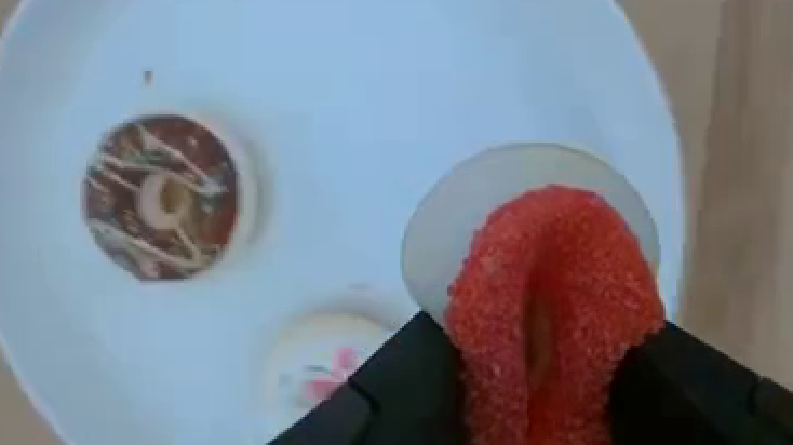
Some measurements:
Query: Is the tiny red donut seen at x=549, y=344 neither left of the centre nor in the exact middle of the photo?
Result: Yes
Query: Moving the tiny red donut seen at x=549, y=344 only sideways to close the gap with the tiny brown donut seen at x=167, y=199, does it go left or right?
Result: Left
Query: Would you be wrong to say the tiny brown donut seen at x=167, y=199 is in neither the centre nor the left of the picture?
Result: Yes
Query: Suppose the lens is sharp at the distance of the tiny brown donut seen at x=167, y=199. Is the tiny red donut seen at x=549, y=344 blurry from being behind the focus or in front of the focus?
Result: In front of the focus
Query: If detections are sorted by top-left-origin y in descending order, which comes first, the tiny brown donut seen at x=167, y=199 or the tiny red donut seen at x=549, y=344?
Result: The tiny red donut
